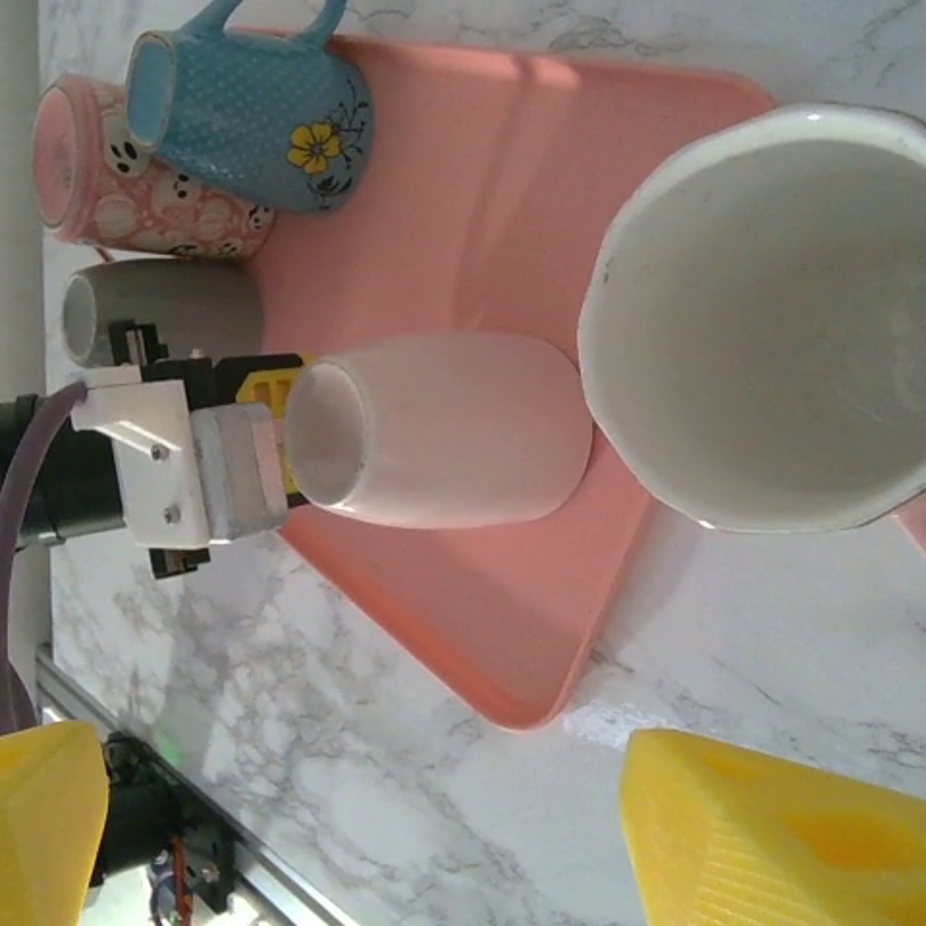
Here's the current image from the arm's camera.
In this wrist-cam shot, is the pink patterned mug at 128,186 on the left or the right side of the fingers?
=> left
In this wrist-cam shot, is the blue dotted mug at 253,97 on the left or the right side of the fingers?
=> left
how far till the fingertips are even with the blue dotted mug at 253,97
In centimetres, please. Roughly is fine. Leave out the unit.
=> 31
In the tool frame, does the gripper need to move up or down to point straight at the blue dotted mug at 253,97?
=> up
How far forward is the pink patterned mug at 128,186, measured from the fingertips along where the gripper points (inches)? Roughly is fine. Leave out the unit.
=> 14
